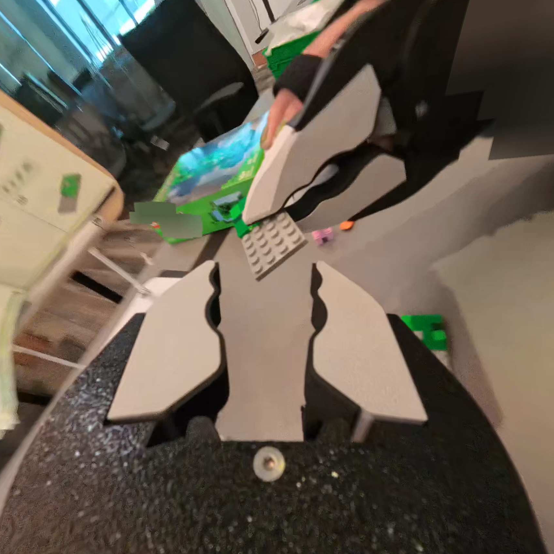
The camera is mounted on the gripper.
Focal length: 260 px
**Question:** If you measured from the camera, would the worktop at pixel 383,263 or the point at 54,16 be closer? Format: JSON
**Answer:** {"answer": "worktop at pixel 383,263"}

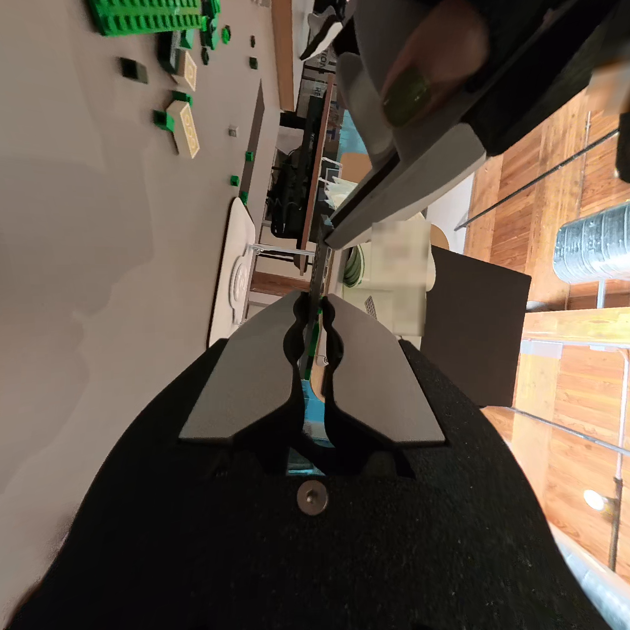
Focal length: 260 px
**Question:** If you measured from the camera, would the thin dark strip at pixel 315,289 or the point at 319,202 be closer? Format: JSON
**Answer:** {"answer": "thin dark strip at pixel 315,289"}

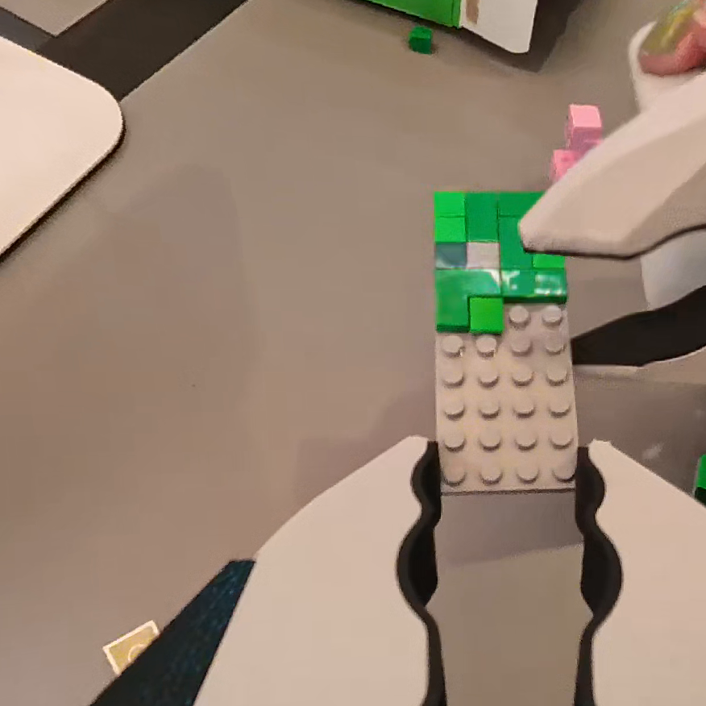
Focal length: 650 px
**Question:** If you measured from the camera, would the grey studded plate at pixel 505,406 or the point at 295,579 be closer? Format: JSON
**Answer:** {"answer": "point at 295,579"}

